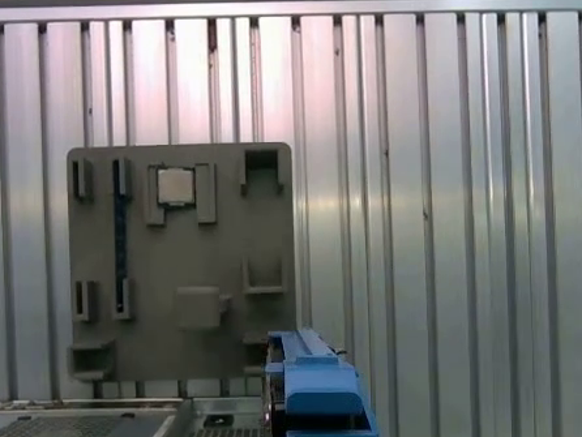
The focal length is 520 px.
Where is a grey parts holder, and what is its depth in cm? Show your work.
Position in the image: (182, 228)
Endpoints: (178, 145), (183, 378)
Apparent size = sqrt((183 - 178)^2 + (378 - 145)^2) = 233 px
Actual size ≈ 21.7 cm
Distance from the camera = focal length * actual size / apparent size = 520 * 21.7 / 233 = 48.4 cm
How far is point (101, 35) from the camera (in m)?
0.486
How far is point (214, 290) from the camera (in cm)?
34.8
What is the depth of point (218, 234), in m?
0.481
